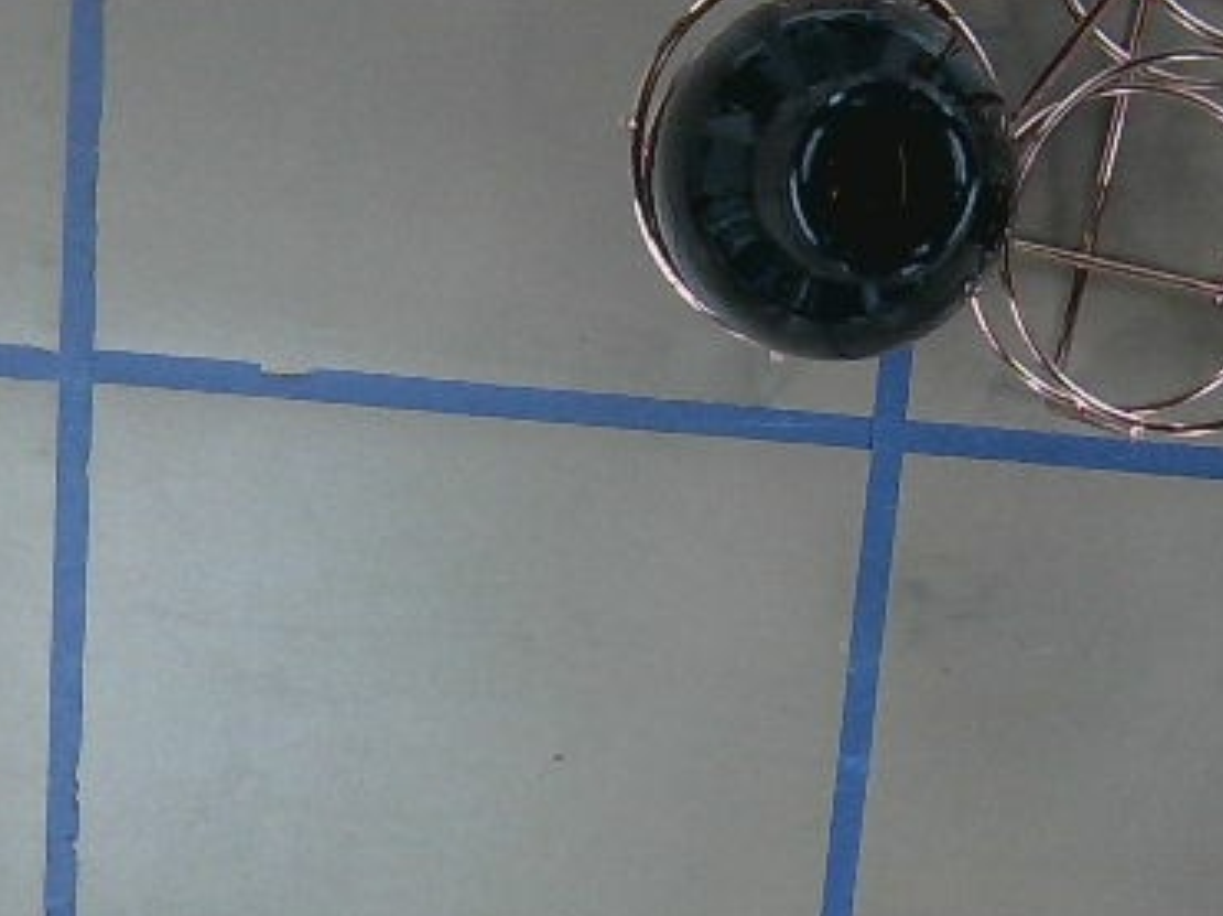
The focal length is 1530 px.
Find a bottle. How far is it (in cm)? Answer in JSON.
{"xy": [831, 183], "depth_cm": 20.0}
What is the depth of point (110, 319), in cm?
45.1
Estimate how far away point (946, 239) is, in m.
0.202
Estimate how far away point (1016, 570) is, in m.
0.468
